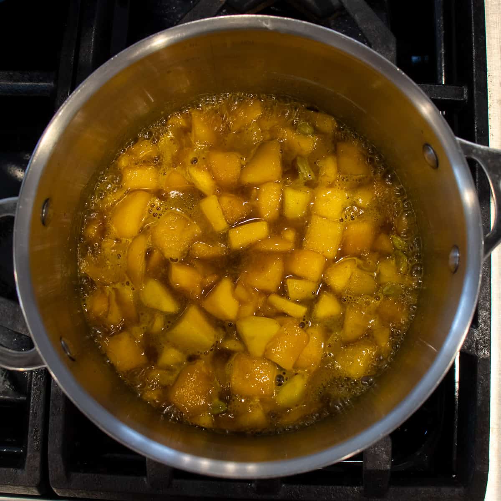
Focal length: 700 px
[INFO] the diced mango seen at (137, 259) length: 30 millimetres
